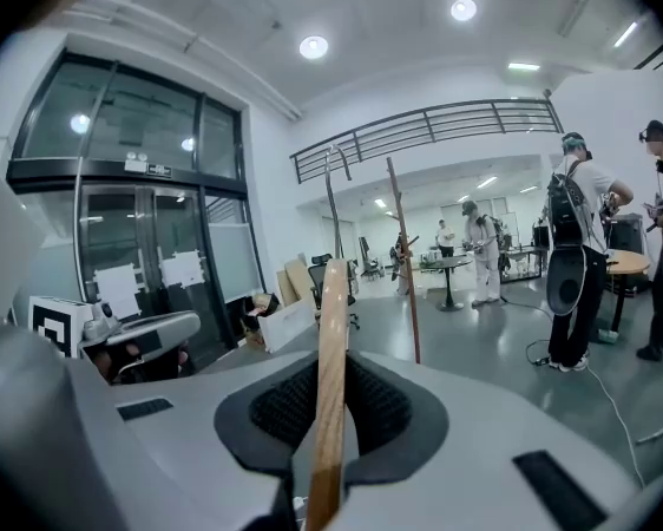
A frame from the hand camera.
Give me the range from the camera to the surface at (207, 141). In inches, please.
100.8 in

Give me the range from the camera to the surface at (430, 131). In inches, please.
113.8 in

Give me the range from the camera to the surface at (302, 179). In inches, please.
166.7 in

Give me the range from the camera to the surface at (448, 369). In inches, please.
54.1 in

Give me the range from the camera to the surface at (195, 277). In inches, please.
89.1 in

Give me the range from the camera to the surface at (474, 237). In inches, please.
86.3 in

